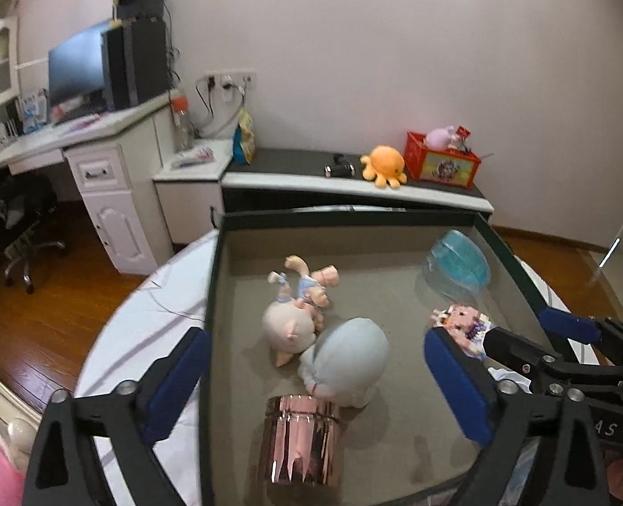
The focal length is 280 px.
For this image, determine the depth of the dark-rimmed tray near <212, 315>. (in centimetres) No need to be exact. Just the number.
17
How far away does the white figurine near <344, 362> sit from the point where this was shot? (in centimetres) No need to be exact. Just the number.
14
Pixel <523, 197> and the pink pig doll near <292, 318>: which is further from the camera?
pixel <523, 197>
From where this photo was taken, how far away is the rose-gold cylinder near <300, 445>? (in centimetres) No need to be exact. Just the number.
11
What depth would a depth sensor at the camera report for pixel <320, 429>? (in centimetres) No need to be exact. Just the number.
12
